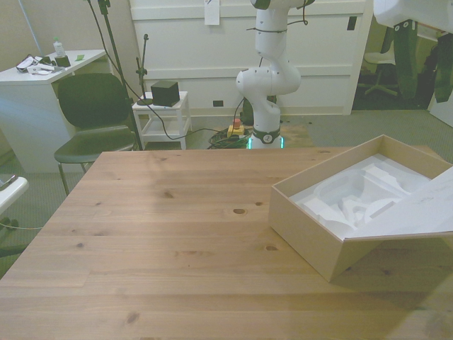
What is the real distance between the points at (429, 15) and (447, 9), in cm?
4.6
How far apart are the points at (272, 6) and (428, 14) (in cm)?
54.0
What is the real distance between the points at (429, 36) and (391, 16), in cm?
11.7
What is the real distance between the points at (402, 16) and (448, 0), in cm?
10.6
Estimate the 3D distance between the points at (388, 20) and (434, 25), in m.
0.08
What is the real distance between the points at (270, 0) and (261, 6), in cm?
3.3
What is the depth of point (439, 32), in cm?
43.1
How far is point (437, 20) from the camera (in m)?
0.39
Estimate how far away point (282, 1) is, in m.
0.81
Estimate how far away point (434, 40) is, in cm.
44.2
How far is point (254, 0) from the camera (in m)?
0.82
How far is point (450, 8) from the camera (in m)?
0.41
